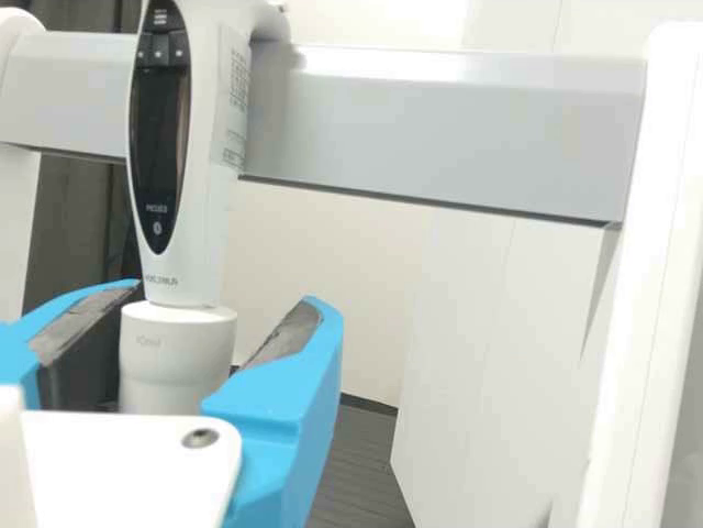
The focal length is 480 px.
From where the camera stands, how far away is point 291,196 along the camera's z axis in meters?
1.041

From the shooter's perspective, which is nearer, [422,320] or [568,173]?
[568,173]

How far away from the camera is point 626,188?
14.2 cm

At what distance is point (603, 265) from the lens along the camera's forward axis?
152mm

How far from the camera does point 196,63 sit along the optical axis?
127 mm

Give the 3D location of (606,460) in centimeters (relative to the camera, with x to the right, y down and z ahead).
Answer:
(7.0, 5.5, 13.5)

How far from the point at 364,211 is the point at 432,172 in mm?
844

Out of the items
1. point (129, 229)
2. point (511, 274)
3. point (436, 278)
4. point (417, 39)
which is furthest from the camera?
point (129, 229)

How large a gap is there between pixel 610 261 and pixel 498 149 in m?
0.048

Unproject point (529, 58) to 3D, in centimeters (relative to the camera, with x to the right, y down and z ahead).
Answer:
(5.4, -6.4, 15.1)

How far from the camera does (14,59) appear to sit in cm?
20.9

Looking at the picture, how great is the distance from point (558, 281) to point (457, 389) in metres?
0.138

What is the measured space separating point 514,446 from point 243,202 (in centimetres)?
90.6

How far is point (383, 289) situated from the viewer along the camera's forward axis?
100.6cm

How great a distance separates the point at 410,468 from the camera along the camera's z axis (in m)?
0.432

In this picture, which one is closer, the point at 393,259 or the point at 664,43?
the point at 664,43

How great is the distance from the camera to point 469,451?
326 millimetres

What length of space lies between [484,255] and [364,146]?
0.195 metres

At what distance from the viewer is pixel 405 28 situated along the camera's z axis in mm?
916

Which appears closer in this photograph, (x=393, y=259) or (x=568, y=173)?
(x=568, y=173)

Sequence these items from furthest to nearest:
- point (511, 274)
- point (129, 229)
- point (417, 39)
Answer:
point (129, 229) > point (417, 39) > point (511, 274)

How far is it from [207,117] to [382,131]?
5.9 cm

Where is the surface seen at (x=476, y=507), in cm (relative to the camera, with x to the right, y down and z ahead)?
(7.7, 15.6, 30.9)
